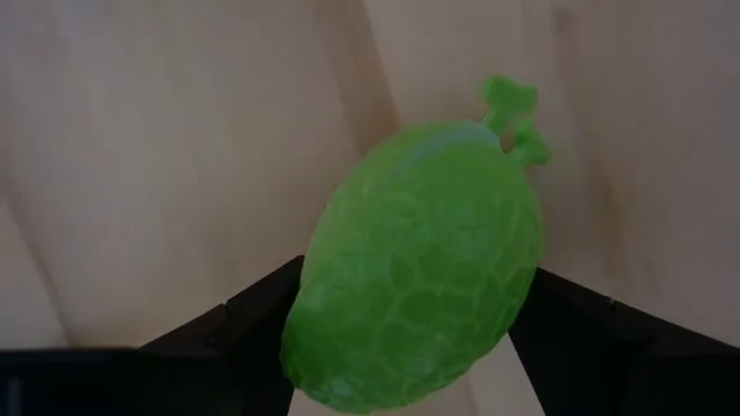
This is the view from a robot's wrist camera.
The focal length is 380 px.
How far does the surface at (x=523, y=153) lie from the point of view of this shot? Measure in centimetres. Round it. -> Its depth is about 10 cm.
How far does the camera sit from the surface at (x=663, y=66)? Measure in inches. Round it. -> That's 4 in.
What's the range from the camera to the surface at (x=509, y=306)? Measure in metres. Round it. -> The surface at (x=509, y=306) sits about 0.08 m away.
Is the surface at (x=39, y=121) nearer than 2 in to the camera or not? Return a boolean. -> False
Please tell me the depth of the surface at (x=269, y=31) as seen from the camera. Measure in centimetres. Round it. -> 11 cm.
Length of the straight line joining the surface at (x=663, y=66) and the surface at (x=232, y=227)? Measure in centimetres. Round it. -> Roughly 14 cm in a straight line.
